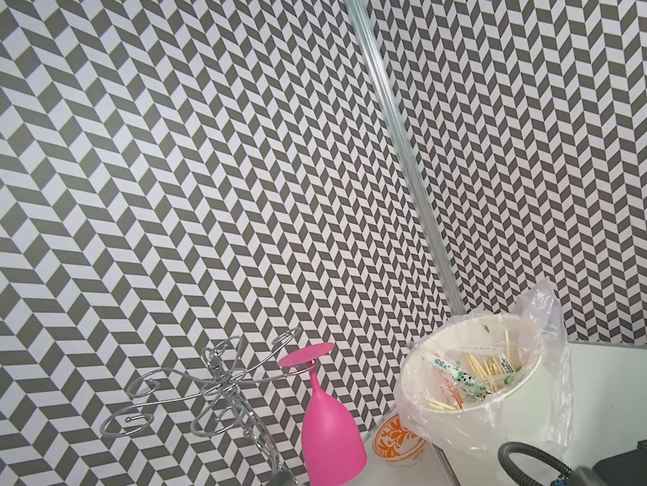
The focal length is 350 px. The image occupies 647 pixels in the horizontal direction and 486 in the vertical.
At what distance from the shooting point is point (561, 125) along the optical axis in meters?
0.565

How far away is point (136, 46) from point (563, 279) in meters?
0.829

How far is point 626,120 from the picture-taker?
1.597ft

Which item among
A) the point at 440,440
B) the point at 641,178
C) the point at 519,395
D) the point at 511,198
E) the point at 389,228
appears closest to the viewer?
the point at 519,395

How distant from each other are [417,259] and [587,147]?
1.473ft

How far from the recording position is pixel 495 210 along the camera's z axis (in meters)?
0.728

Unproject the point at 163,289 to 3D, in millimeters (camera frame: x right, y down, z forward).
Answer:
(-224, 69, 595)

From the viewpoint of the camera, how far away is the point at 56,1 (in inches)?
22.18

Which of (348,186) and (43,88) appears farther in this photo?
(348,186)

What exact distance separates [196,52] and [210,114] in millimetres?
84

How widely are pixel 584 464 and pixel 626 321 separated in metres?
0.773

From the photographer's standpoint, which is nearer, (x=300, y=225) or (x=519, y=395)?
(x=519, y=395)

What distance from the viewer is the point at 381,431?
0.663 meters

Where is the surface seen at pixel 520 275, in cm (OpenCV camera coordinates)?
(46.1, 7.0, 74.3)

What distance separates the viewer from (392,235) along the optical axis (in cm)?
84.1

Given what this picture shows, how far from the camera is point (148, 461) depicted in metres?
0.573

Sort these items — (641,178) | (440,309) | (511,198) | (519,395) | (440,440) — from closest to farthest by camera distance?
(519,395) → (440,440) → (641,178) → (511,198) → (440,309)

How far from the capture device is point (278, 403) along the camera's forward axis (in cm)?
67.0

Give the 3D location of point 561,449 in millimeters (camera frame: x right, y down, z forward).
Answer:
(262, 216, 327)

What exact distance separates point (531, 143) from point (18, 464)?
874 mm

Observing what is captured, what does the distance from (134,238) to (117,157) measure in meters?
0.103

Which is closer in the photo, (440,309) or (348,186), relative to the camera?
(348,186)

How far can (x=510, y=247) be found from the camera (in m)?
0.733
